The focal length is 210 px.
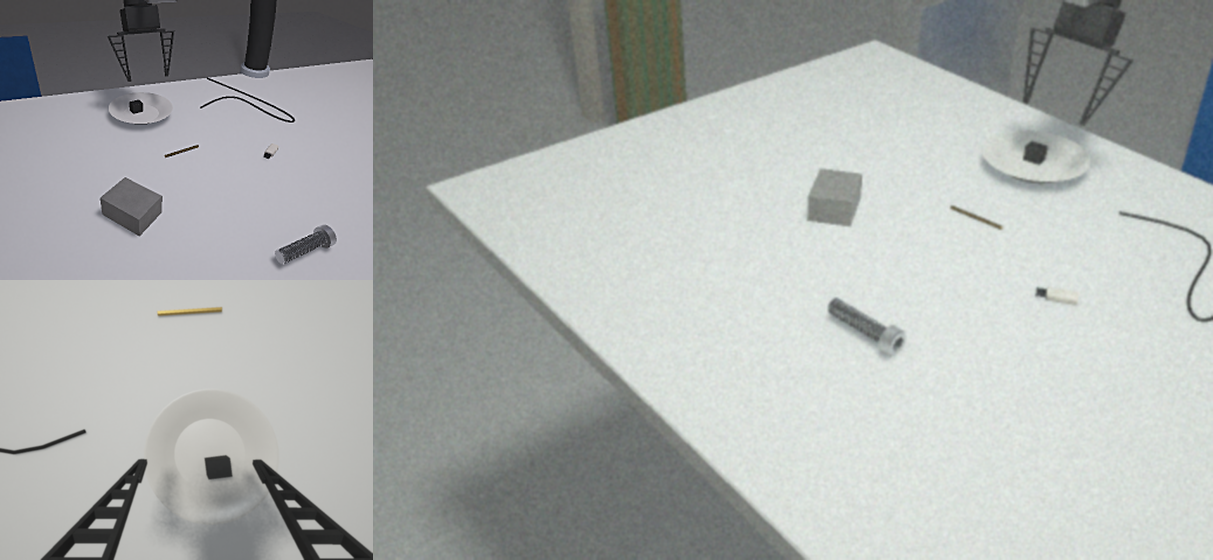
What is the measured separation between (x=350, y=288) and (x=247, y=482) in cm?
26.2

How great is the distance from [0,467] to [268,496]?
12.41 inches

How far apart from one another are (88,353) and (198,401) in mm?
143

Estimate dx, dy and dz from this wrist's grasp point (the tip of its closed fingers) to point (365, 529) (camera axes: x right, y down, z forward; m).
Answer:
(0.200, 0.097, 0.089)

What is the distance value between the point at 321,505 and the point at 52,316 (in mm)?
389

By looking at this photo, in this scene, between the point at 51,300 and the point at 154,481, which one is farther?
the point at 51,300

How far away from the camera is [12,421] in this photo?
0.25 metres

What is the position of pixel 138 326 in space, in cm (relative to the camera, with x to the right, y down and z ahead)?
(-5.7, -11.2, 25.5)

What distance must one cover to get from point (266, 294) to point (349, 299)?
10.1cm

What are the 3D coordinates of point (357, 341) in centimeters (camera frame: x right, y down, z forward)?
(20.5, -9.4, 25.6)

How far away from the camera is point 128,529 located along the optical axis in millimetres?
249

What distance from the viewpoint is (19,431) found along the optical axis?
25.1 centimetres

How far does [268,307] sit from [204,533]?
27.8 centimetres

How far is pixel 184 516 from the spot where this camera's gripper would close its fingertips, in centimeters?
10.0

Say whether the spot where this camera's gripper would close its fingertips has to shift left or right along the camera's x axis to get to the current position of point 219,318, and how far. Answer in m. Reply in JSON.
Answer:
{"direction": "right", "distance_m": 0.029}

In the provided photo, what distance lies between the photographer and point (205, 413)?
0.806 ft

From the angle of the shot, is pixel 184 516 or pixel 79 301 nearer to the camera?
pixel 184 516

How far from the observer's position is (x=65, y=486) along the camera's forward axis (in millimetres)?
250

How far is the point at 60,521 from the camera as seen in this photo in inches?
9.81

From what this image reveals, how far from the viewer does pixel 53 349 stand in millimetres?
254

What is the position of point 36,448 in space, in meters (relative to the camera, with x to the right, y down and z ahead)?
(-0.173, 0.033, 0.246)

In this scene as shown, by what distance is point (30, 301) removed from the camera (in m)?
0.26

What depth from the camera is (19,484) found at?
0.25 meters

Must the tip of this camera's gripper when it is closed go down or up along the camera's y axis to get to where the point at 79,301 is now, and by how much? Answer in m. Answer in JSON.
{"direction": "up", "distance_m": 0.173}
